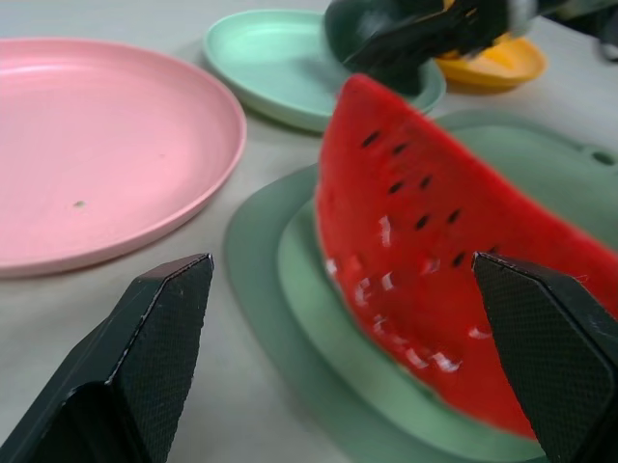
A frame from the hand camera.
Out of pixel <493, 199> and pixel <543, 378>, which one is the farther away? -> pixel <493, 199>
For this image, determine the depth of pixel <243, 238>. No need to be exact. -> ~19 cm
Estimate the real-world distance between pixel <229, 251> and pixel <543, 378>. No need to be exact. -> ~14 cm
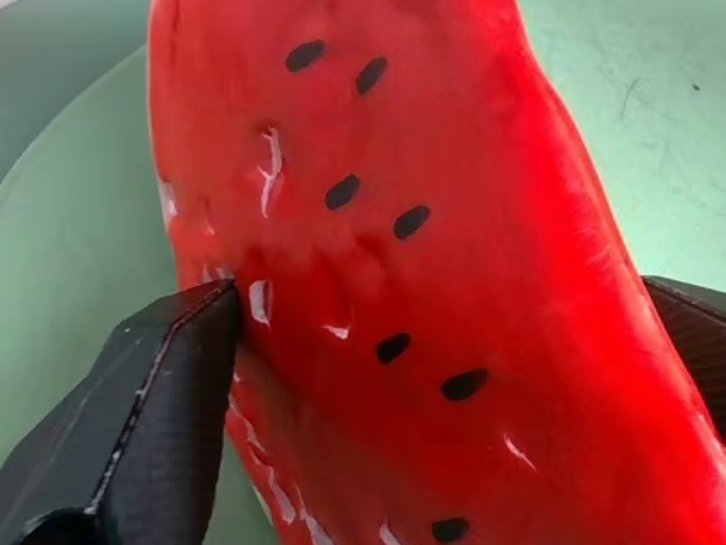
Out of pixel <374, 354> and pixel <644, 202>, which one is the farther away? -> pixel <644, 202>
For this image, determine the depth of pixel <641, 111>. No need to be exact. -> ~16 cm
Estimate the real-world distance between pixel <374, 354> and pixel <228, 67>. No need to be exact. -> ~4 cm
